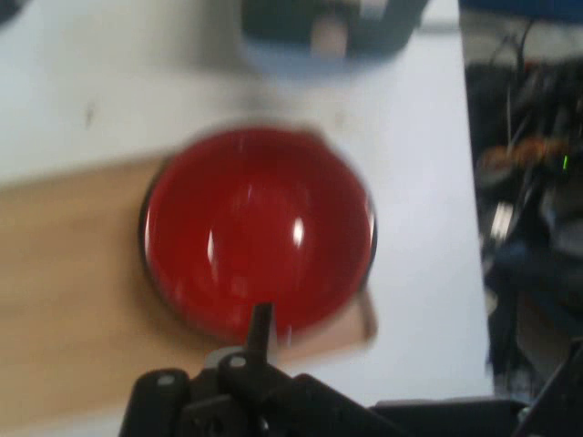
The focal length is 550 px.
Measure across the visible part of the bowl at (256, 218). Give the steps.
Real size ~ 15.3 cm
Edges: (140, 242), (373, 223)
Size in pixels = sqrt((373 - 140)**2 + (242 - 223)**2) = 234 px
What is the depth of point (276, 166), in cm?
39.9
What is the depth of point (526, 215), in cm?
78.9
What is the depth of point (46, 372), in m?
0.395
